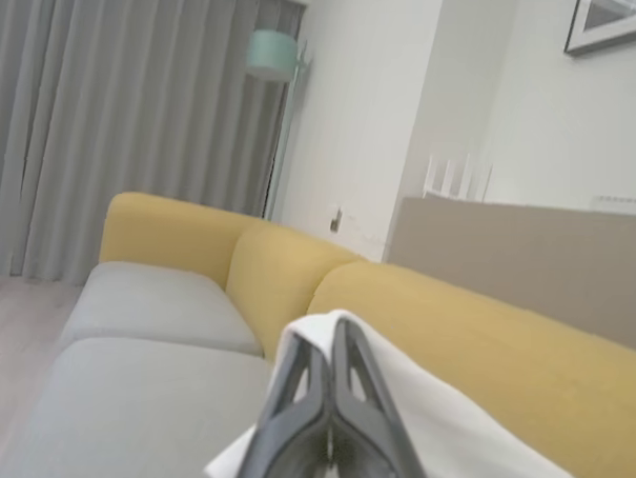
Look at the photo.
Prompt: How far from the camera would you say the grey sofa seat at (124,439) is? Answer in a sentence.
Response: The camera is 0.75 m from the grey sofa seat at (124,439).

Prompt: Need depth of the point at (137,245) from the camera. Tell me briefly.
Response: Depth: 2.51 m.

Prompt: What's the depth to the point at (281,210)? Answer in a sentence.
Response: It's roughly 3.10 m from the lens.

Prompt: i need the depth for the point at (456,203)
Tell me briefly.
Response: 1.41 m, roughly.

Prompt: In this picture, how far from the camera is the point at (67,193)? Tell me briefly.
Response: Close to 3.17 m.

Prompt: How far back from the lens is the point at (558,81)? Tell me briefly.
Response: 1.52 m.

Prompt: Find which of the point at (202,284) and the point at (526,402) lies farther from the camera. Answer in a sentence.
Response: The point at (202,284), it's more distant.

